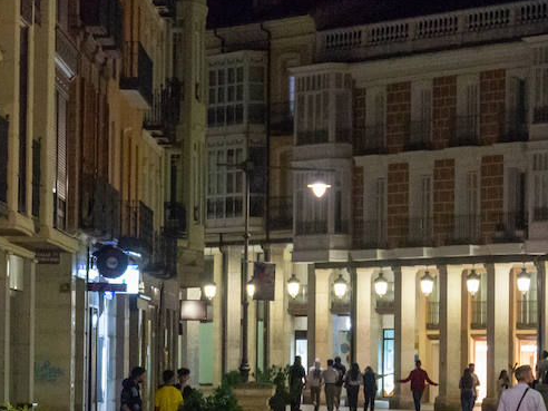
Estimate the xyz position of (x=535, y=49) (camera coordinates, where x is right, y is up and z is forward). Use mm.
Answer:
(8660, 5172, 77149)

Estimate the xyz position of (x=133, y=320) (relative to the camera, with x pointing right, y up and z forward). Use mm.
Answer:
(-3042, -2479, 50526)

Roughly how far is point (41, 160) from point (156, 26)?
62.9 feet

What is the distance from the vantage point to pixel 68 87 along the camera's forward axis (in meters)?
38.6

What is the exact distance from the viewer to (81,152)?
40.5 m

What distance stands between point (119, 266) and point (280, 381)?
48.2 feet

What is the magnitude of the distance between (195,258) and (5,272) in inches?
1098

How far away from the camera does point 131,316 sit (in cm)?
5028

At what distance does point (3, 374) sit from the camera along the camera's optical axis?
34454 mm

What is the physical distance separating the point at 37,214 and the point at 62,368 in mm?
6207

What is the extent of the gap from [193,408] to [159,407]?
456 centimetres

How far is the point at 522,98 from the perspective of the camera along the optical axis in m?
78.7

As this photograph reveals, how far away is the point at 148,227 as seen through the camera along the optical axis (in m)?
50.6

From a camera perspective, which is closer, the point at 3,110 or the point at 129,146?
the point at 3,110

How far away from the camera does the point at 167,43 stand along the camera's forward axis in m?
55.5

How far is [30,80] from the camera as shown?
3254 cm

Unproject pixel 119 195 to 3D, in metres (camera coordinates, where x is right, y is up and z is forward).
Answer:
(-2.99, 0.19, 45.41)

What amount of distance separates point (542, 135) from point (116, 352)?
32180mm

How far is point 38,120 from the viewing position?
33.8m
